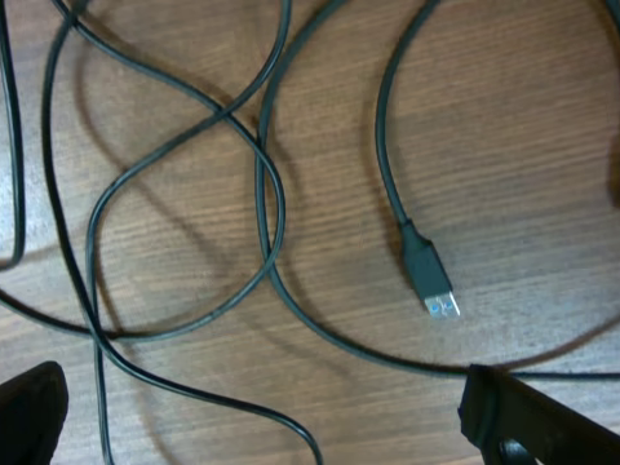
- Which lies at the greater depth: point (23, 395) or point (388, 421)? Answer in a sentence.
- Ranking point (23, 395) and point (388, 421) by depth, the farther comes out as point (388, 421).
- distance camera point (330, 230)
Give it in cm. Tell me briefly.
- The camera's distance to point (330, 230) comes out to 18.4 centimeters.
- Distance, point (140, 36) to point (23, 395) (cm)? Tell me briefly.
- The distance of point (140, 36) from point (23, 395) is about 13.8 centimeters.
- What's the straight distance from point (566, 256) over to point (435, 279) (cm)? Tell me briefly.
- From point (566, 256) to point (435, 279) it is 6.1 centimeters.
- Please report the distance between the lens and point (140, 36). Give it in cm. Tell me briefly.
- The depth of point (140, 36) is 15.9 centimeters.
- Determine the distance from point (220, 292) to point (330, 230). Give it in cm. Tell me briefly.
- distance from point (220, 292) to point (330, 230) is roughly 5.6 centimeters
